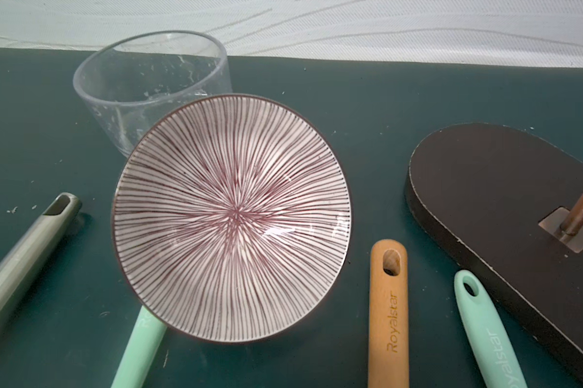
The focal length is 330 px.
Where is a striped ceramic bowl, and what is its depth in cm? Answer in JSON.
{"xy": [232, 218], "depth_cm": 17.7}
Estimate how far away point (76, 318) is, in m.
0.20
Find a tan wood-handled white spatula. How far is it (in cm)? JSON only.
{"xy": [390, 349], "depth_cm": 16.3}
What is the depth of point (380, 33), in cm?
36.8
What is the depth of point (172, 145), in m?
0.16
